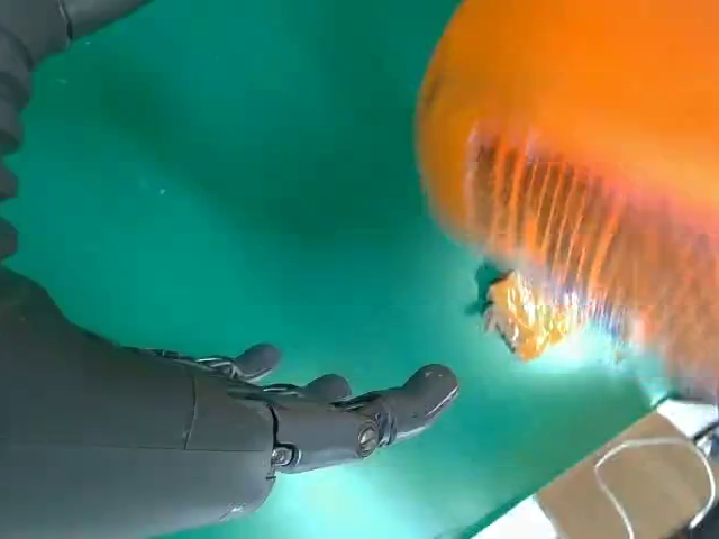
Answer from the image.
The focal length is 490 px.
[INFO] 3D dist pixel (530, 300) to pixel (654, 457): 490 millimeters
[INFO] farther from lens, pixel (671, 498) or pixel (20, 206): pixel (671, 498)
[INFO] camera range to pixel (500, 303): 372 millimeters
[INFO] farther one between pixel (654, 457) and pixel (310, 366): pixel (654, 457)
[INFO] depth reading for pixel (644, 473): 688 millimeters
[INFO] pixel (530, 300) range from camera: 382 millimeters
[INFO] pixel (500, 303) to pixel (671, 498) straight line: 513 millimeters
